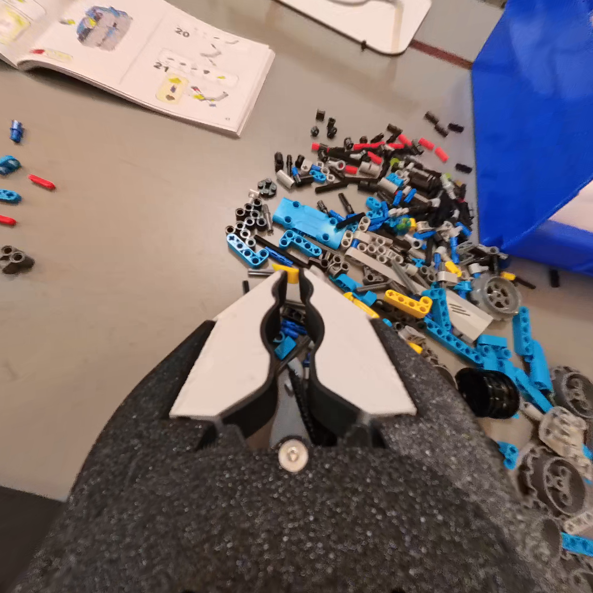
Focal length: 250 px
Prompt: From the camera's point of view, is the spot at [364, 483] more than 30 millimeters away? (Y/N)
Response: Y

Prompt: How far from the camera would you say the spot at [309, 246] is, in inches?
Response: approx. 7.5 inches

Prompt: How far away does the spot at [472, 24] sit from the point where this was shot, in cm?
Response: approx. 34.3 centimeters

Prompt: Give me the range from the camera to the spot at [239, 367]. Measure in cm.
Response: approx. 7.6 centimeters

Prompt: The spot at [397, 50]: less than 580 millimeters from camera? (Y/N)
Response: Y

